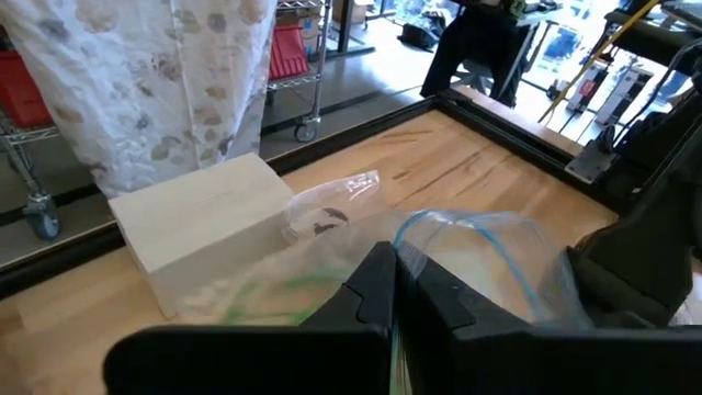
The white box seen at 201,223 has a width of 16 cm.
